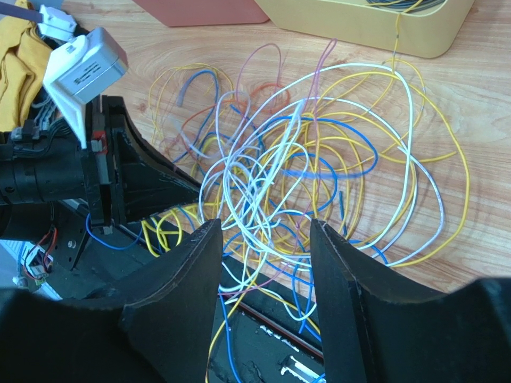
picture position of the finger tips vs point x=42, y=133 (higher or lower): lower
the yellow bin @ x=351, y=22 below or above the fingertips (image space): above
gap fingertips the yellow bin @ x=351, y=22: 21.0 cm
